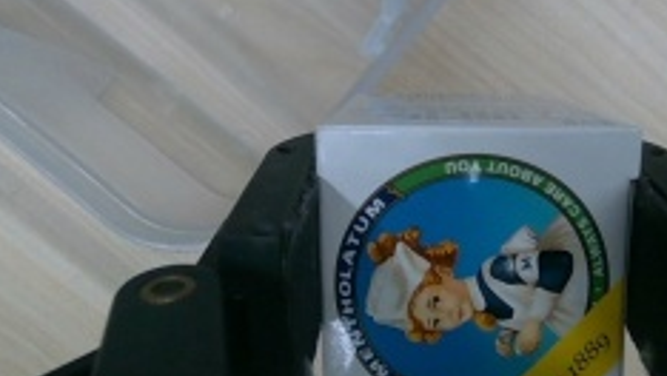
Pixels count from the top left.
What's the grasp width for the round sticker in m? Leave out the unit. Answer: 0.036
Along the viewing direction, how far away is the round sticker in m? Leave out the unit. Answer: 0.081
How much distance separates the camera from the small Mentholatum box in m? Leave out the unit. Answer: 0.080
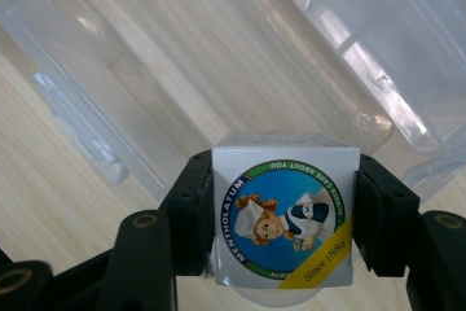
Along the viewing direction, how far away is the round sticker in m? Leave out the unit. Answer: 0.081
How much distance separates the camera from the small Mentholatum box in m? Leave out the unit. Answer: 0.080
